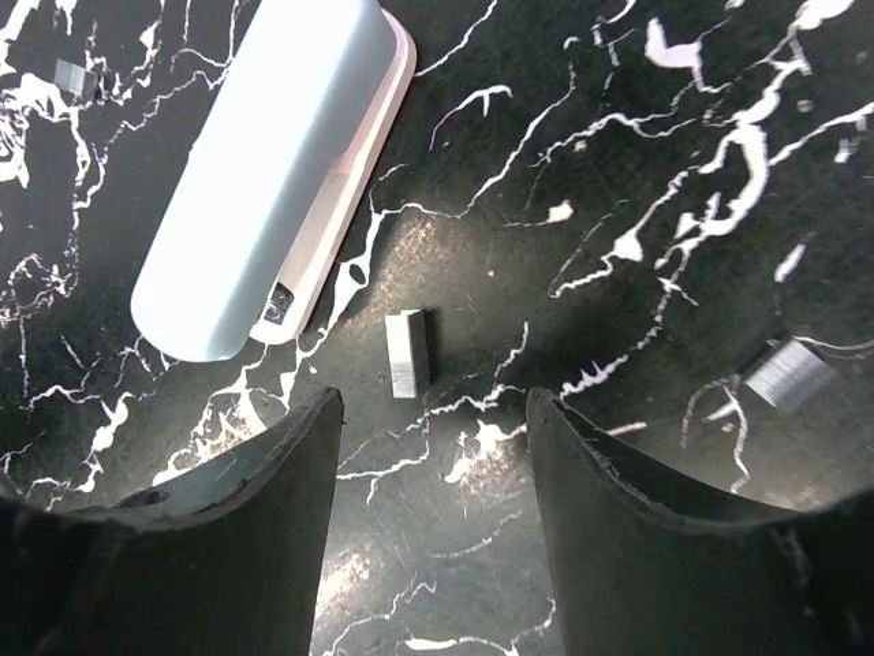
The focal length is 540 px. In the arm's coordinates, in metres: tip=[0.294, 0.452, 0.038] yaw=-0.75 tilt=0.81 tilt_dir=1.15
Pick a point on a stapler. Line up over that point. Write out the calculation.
Stapler: at (287, 149)
Going straight down, the gripper lands at: (458, 387)
Gap right in the picture: about -0.027 m
Gap up in the picture: about 0.066 m
Picture right, in the arm's axes = (cos(yaw), sin(yaw)) = (cos(-0.75), sin(-0.75)) = (0.732, -0.682)
Picture up, in the arm's axes = (-sin(yaw), cos(yaw)) = (0.682, 0.732)
Move = gap right * picture right + gap up * picture up = -0.027 * (0.732, -0.682) + 0.066 * (0.682, 0.732) = (0.025, 0.067) m
Target = tip + move = (0.294, 0.452) + (0.025, 0.067) = (0.319, 0.519) m
Length of the move = sqrt(0.025^2 + 0.067^2) = 0.072 m
Lined up before moving (within 0.02 m)? 0.072 >= 0.02, so no
